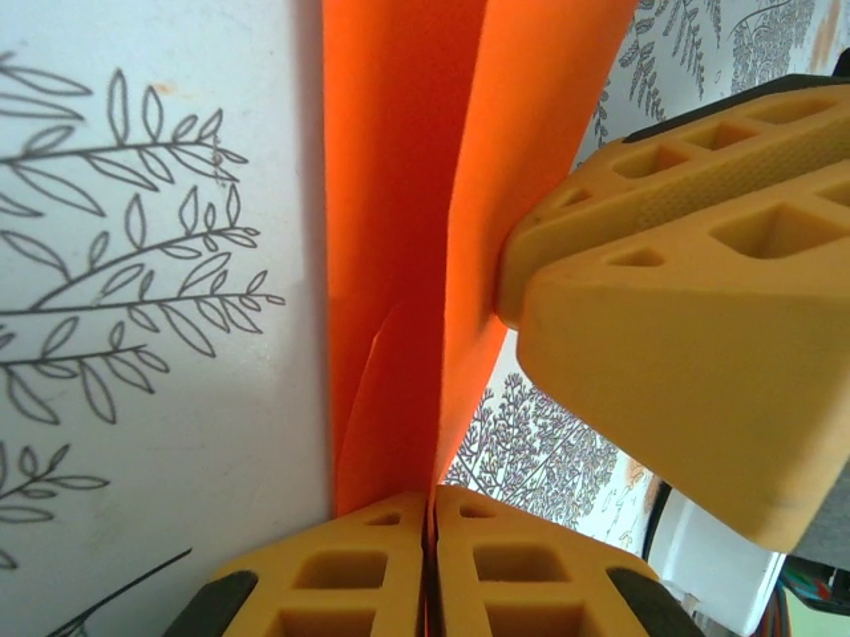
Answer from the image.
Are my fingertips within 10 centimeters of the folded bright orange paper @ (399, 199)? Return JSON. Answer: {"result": true}
